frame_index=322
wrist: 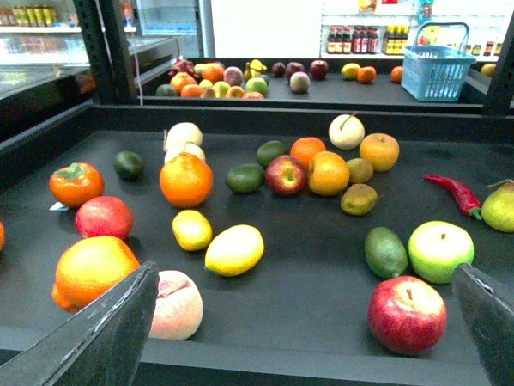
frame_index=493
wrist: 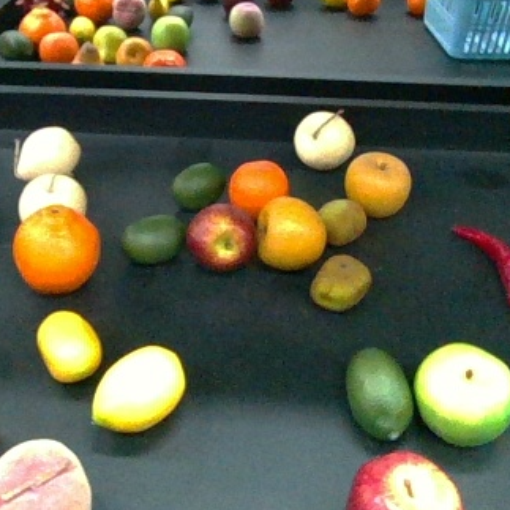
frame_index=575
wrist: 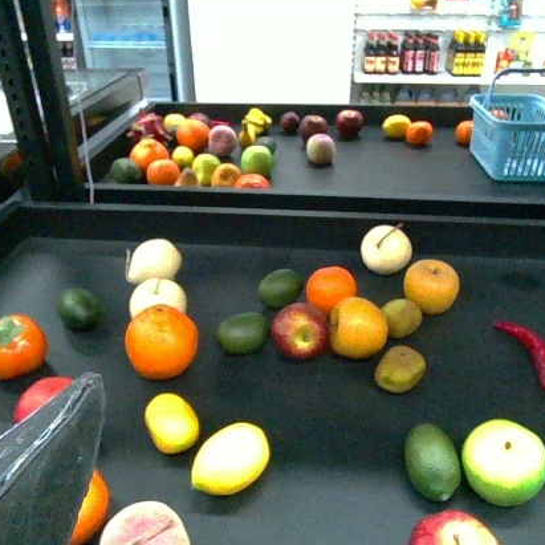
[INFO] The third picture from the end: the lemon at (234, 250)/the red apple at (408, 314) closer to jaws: the red apple
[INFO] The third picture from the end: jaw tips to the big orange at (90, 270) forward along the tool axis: 22 cm
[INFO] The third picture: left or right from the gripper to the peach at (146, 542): left
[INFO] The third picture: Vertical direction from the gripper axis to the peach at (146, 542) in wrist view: down
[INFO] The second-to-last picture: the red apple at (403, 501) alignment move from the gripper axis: right: 14 cm; down: 36 cm
